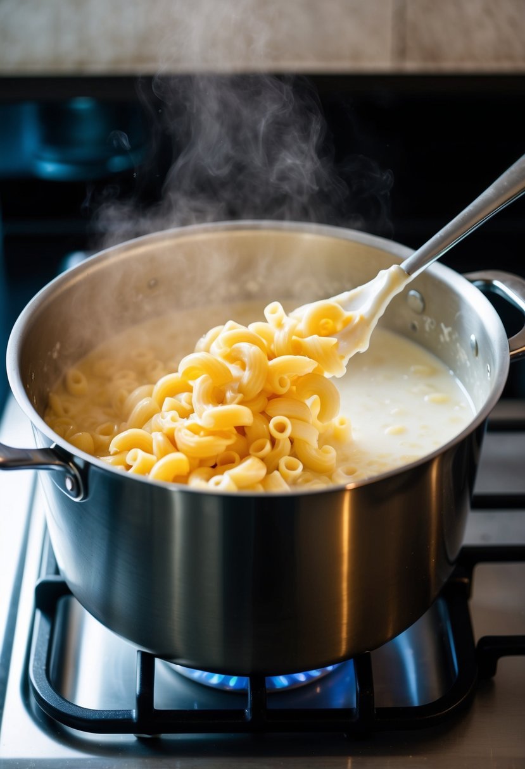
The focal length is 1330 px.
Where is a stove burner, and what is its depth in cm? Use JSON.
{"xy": [244, 680], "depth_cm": 62.3}
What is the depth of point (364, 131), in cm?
85.2
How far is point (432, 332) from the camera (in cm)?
74.1
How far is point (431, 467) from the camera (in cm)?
55.1
